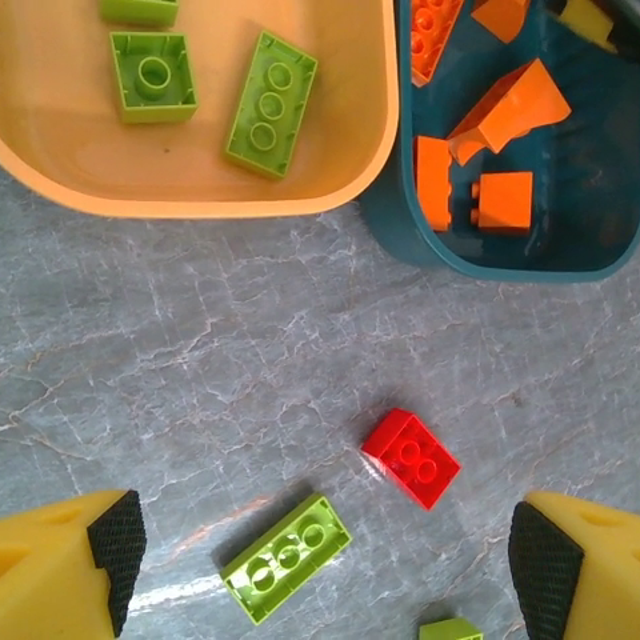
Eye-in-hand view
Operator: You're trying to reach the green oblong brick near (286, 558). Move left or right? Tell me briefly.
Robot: Pretty sure it's left.
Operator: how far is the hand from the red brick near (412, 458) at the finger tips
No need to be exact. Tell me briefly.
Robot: Approximately 8 inches.
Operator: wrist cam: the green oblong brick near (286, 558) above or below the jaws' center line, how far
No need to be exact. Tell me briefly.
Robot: It's 6 inches down.
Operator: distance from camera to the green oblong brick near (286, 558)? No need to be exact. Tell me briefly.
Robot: Roughly 11 inches.
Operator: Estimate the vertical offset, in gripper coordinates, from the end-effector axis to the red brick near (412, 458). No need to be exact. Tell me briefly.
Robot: Shift 5 inches down.
